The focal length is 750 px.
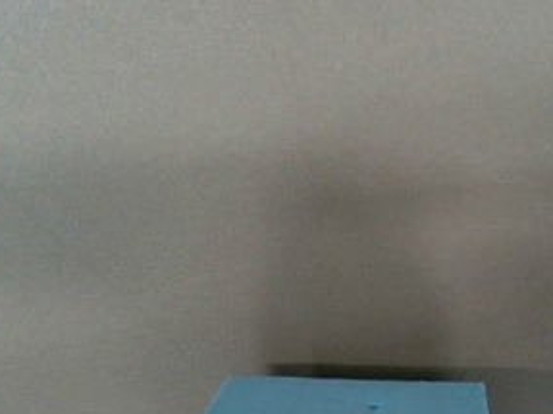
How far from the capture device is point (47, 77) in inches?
7.07

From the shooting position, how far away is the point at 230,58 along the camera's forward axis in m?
0.171

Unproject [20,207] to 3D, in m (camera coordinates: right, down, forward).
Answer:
(-0.060, 0.001, 0.188)

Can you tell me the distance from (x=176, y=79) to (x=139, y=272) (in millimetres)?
47

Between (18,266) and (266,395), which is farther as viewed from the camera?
(18,266)

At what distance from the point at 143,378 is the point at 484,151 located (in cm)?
10.2

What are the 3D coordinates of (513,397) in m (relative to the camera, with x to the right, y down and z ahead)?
(0.059, 0.047, 0.177)

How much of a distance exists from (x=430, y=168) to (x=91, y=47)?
79mm

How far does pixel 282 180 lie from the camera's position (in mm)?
176

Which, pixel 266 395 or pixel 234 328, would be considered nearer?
pixel 266 395

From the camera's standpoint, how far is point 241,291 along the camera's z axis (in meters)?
0.183

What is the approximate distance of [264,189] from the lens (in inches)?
6.96

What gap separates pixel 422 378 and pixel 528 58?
0.079m

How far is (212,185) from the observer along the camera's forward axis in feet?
0.586

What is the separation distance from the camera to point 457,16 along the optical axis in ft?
0.527

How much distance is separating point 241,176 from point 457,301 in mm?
59

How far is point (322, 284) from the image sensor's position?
0.589 feet

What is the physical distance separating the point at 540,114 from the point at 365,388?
72 millimetres

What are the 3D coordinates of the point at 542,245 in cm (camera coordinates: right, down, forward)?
(6.2, 0.9, 16.8)

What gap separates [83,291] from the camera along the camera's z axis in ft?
0.626
